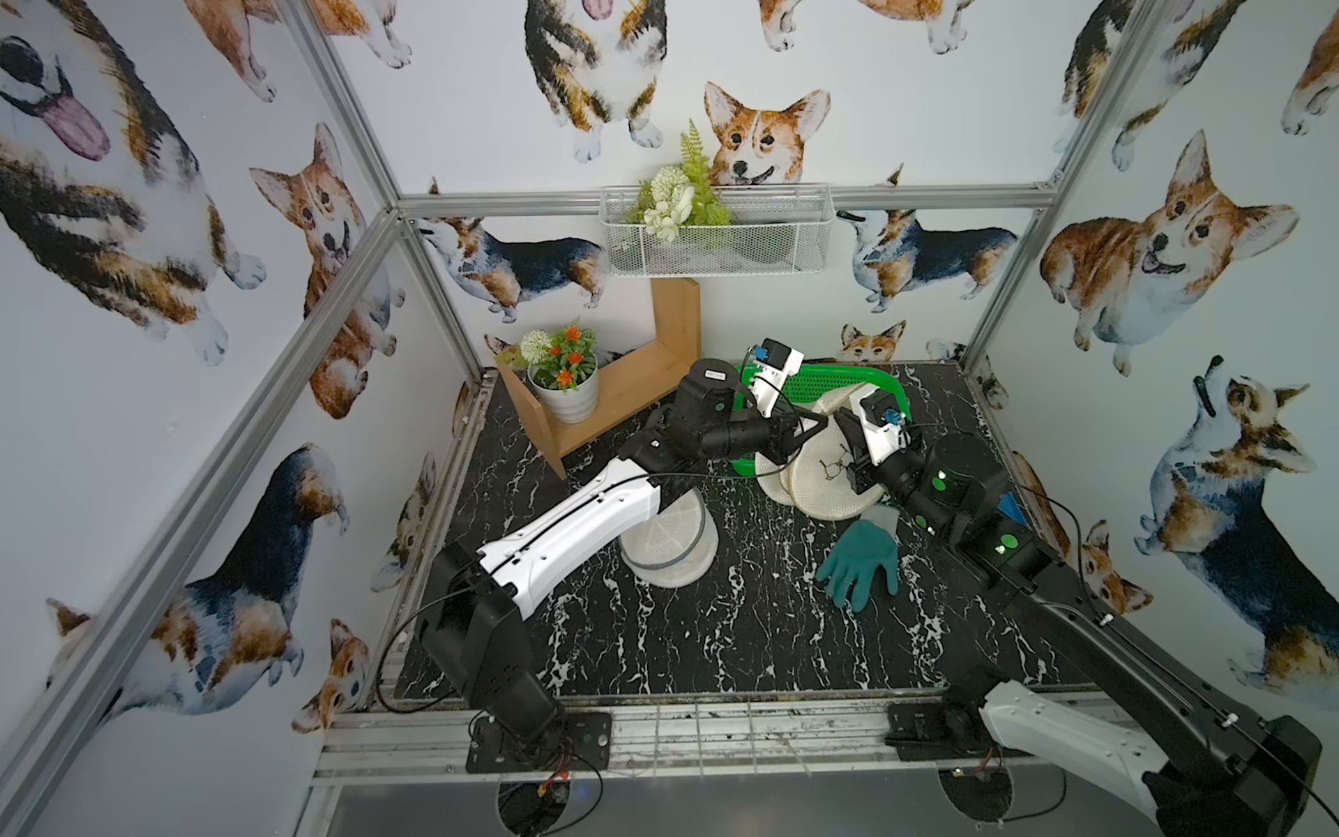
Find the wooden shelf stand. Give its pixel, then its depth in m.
(678, 322), 1.060 m
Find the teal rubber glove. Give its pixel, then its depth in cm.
(868, 544), 95.2 cm
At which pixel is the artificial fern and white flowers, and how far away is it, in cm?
(674, 198), 80.4 cm
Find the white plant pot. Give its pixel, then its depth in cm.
(577, 404), 99.1 cm
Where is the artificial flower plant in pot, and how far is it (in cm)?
(562, 366), 94.2 cm
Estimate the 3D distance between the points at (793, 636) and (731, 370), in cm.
50.1
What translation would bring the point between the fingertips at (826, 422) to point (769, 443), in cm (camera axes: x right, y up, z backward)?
-8.4, -2.5, 5.6
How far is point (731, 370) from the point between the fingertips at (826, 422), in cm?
18.6
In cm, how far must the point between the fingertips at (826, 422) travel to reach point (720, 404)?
19.6
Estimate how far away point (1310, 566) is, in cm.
58.5
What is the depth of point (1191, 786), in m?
0.445
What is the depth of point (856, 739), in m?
0.759
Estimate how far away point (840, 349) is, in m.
1.261
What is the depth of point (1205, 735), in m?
0.406
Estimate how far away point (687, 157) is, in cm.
77.3
